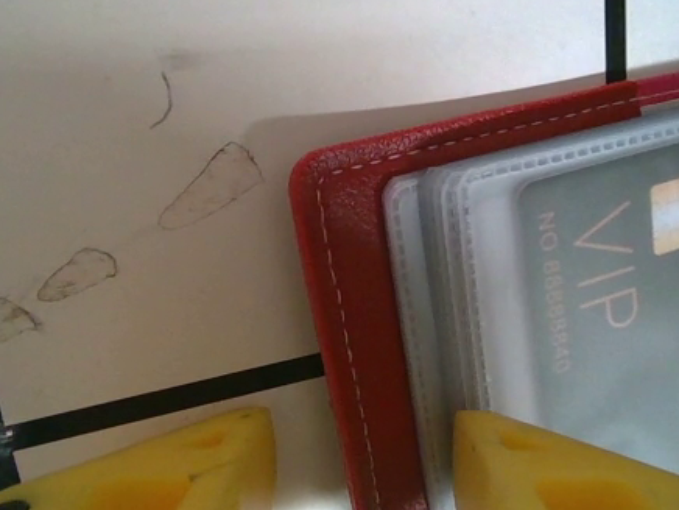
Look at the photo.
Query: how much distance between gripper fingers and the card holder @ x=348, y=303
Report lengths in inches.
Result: Approx. 0.9 inches
